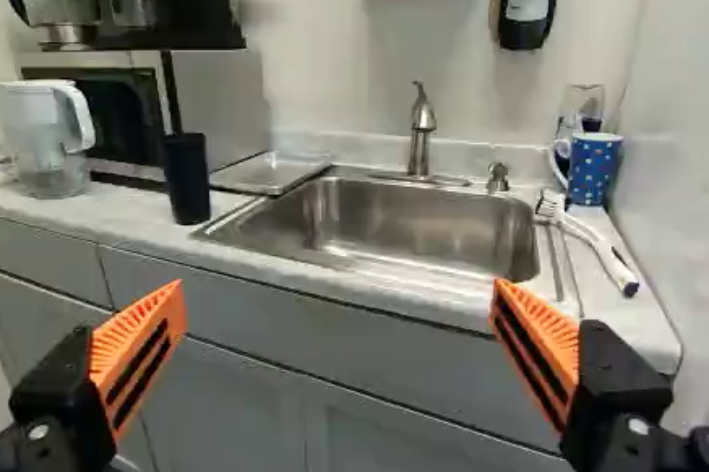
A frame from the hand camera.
Okay, and how long is the blue dotted cup, in centimeters?
Answer: 14.5
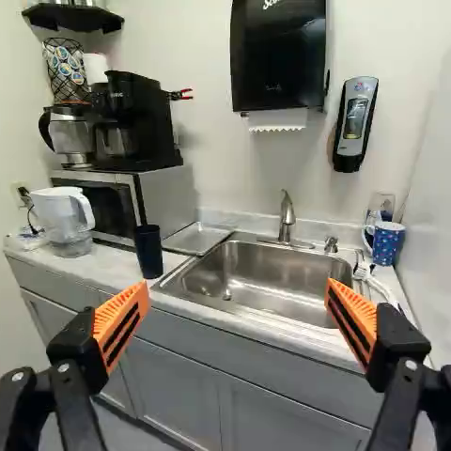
Okay, and how long is the spotted blue mug, in centimeters?
Answer: 14.8
